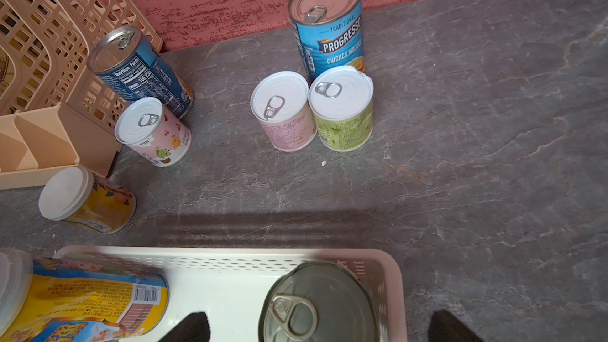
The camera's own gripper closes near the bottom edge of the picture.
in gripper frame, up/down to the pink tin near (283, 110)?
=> 1.5 in up.
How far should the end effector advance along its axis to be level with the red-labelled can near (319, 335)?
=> 1.2 in.
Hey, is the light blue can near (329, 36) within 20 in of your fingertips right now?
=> Yep.
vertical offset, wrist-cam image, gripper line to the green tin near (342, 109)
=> 1.7 in up.
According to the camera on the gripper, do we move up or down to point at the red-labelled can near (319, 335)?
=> Down.
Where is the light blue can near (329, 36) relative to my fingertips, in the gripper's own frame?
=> 0.5 in right, 4.4 in up, 9.8 in forward.
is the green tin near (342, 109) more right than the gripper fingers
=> Yep.
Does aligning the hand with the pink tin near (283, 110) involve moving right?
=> Nope.
